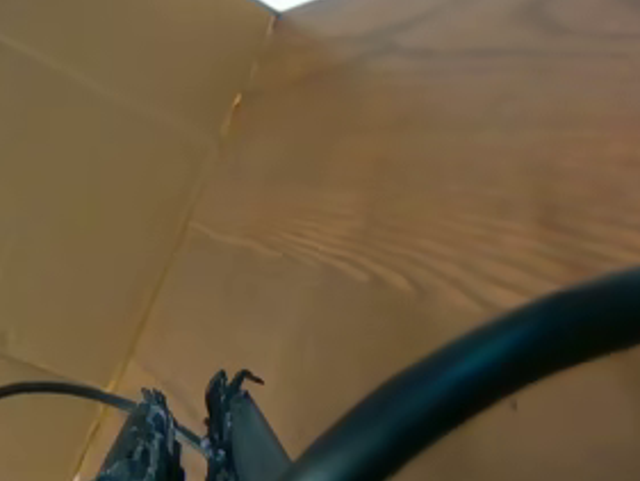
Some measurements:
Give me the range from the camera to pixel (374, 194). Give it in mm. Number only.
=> 703
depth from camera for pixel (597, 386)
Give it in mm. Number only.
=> 459
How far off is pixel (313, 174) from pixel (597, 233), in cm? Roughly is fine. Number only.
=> 36
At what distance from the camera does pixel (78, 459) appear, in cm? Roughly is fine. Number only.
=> 100
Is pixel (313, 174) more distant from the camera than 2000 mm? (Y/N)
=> N
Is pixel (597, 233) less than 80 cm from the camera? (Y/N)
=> Y
